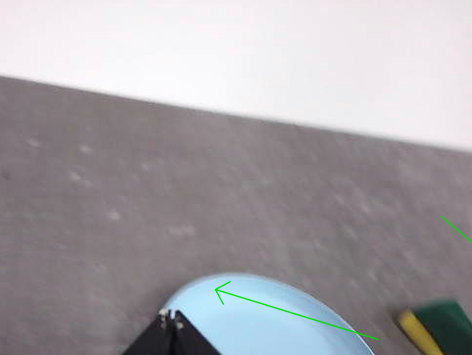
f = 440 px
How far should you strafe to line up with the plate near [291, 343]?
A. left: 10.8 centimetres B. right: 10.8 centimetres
B.
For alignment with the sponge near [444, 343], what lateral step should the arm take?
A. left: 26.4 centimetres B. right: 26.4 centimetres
B.
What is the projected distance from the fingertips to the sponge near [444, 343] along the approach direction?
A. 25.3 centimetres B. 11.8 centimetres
A.
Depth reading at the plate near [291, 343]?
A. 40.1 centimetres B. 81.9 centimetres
A.
